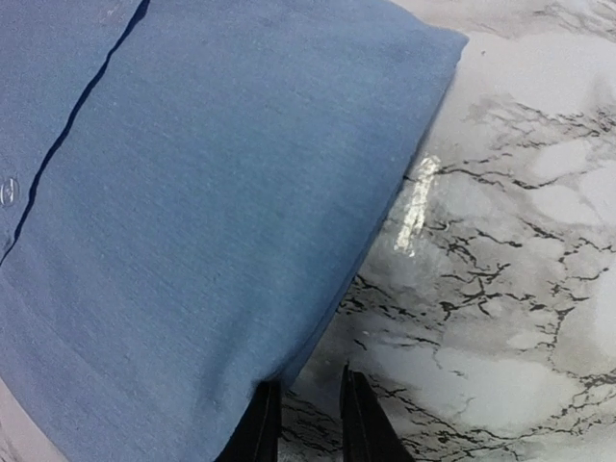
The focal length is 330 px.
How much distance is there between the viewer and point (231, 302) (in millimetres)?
107

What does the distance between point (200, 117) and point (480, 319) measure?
4.75 inches

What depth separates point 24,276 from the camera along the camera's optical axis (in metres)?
0.132

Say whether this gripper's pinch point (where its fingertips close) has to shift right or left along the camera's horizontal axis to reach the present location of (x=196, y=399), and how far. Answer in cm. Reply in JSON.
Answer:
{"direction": "left", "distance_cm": 3.8}

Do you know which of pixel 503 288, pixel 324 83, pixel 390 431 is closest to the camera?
pixel 390 431

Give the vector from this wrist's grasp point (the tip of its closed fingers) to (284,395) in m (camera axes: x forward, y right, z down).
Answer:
(0.007, -0.006, 0.004)

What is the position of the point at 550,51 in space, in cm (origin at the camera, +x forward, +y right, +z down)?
(9.4, 10.1, -7.1)

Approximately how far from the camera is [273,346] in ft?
0.337

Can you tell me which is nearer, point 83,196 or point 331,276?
point 331,276

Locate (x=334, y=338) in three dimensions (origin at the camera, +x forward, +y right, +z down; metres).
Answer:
(0.100, 0.011, 0.034)

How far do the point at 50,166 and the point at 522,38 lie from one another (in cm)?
22.6

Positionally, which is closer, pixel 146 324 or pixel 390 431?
pixel 390 431

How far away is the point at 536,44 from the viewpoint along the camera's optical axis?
96 mm

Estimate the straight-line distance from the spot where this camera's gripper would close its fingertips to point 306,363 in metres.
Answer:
0.011

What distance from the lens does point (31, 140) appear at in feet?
0.466

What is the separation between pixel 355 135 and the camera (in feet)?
0.345

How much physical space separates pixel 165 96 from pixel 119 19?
0.073 m

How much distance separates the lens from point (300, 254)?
0.105m

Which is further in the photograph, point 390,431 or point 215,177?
point 215,177

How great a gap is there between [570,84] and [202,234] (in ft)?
0.500

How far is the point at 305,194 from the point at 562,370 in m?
0.106

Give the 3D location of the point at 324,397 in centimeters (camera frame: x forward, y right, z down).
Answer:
(9.8, 0.8, 5.4)

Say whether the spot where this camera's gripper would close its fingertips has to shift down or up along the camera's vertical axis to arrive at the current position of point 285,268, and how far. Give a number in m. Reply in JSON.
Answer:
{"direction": "up", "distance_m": 0.039}

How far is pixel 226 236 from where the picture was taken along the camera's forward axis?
111mm

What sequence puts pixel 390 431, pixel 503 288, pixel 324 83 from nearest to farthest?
pixel 390 431 → pixel 503 288 → pixel 324 83

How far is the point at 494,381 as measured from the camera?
0.278ft

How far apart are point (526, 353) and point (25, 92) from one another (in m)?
0.289
